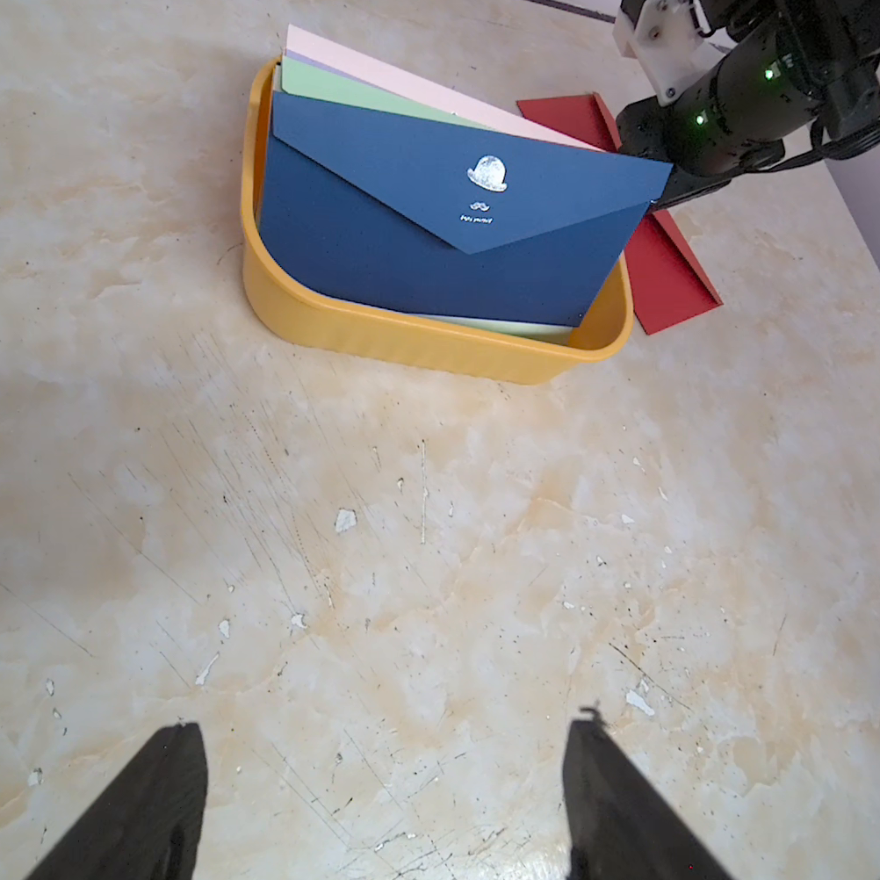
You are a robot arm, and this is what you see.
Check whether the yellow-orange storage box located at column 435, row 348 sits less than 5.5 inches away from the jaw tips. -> No.
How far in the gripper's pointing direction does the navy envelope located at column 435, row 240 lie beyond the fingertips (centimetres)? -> Around 26.2 centimetres.
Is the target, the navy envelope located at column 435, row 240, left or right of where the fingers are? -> Right.
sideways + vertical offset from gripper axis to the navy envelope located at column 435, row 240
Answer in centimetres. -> Right 3.5 centimetres, then up 2.8 centimetres.
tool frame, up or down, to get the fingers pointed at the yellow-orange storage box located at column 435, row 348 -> Down.
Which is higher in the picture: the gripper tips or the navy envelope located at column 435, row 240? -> The navy envelope located at column 435, row 240.
